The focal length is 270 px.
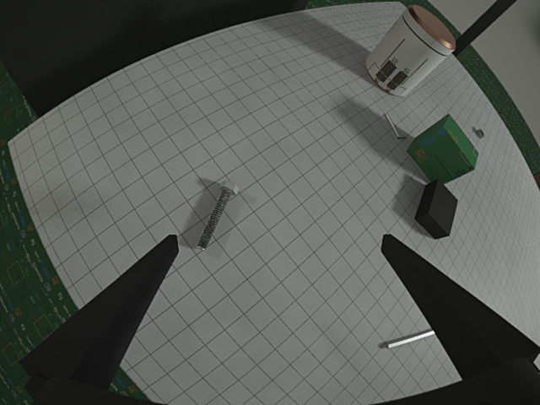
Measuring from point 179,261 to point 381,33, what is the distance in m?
0.455

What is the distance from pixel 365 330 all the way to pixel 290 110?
0.720 ft

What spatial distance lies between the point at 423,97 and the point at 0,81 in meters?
2.034

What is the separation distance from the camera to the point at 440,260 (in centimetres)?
25.6

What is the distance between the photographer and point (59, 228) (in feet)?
0.543

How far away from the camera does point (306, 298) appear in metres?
0.205

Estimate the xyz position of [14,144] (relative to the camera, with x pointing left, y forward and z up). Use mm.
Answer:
(240, 167, 54)

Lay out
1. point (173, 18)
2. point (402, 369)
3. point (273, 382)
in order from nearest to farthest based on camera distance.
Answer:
point (273, 382), point (402, 369), point (173, 18)

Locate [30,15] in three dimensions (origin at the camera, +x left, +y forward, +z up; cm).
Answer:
(35.3, 21.1, 27.6)

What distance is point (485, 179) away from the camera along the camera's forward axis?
0.333 m

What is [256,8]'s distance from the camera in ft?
1.866

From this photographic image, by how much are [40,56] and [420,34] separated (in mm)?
555

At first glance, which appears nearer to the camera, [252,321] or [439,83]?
[252,321]

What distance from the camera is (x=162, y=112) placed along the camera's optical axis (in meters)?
0.217

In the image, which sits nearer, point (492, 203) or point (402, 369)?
point (402, 369)

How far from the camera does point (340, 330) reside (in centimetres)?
20.4

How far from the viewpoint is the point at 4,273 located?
0.726m
